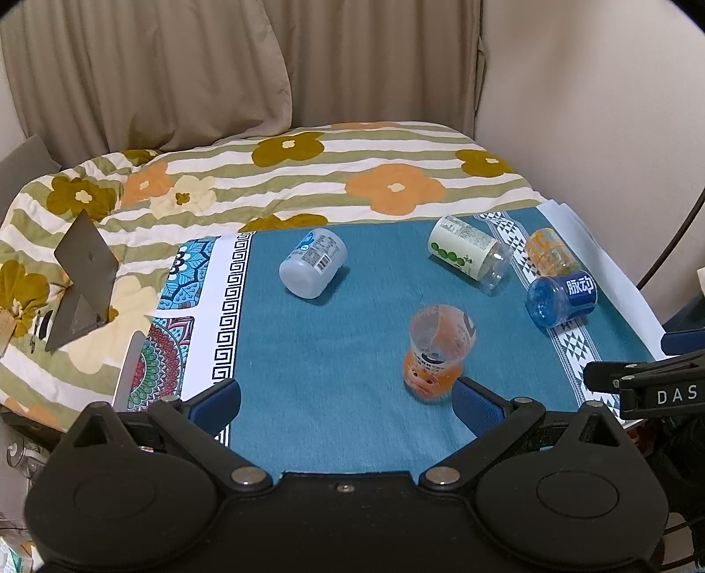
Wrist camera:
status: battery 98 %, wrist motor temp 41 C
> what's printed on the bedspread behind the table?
stripes and large flowers
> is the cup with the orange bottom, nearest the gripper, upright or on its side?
It's standing upright.
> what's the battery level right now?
98 %
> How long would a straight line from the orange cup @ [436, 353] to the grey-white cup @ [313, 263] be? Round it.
18 cm
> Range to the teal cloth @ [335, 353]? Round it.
37 cm
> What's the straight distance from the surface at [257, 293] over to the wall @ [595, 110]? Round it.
100 cm
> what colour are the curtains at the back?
brownish taupe
